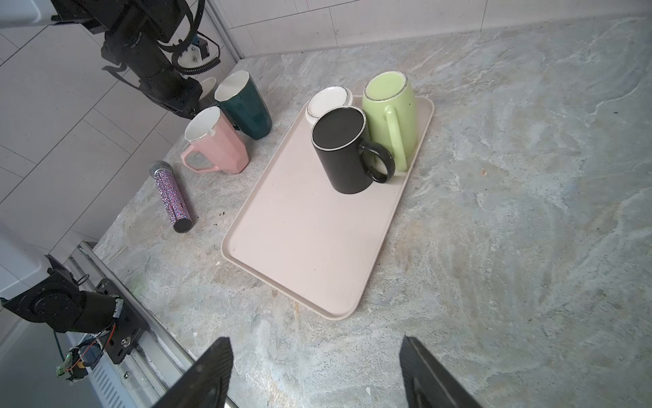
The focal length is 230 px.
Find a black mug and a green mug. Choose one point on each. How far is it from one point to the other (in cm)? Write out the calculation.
Black mug: pixel (340, 131), depth ≈ 31.3 cm
Green mug: pixel (388, 99), depth ≈ 29.5 cm
Offset in the image plane ≈ 6.8 cm
Depth offset = 31.3 - 29.5 = 1.8 cm
Distance = sqrt(offset in the image plane^2 + depth offset^2) = sqrt(6.8^2 + 1.8^2) = 7.0 cm
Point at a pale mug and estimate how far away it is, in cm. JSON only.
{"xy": [211, 136], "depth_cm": 42.1}
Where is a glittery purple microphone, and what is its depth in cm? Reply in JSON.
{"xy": [161, 169], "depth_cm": 56.3}
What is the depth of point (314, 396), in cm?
27.3
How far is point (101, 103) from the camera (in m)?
0.585
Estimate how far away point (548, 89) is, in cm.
33.8
